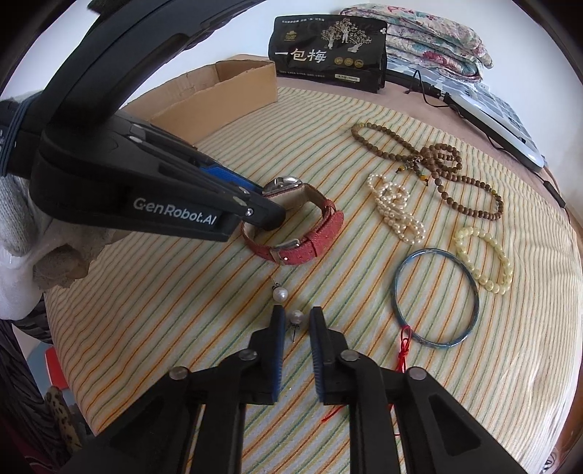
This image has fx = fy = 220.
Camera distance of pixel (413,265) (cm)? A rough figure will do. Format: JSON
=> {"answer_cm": 14}
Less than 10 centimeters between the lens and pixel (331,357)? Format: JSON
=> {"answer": true}
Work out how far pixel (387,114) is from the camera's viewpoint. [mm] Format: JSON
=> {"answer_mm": 246}
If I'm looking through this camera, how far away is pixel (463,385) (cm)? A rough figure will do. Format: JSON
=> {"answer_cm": 9}
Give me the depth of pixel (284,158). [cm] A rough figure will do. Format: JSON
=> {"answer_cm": 19}
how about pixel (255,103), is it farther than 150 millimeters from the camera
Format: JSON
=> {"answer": true}
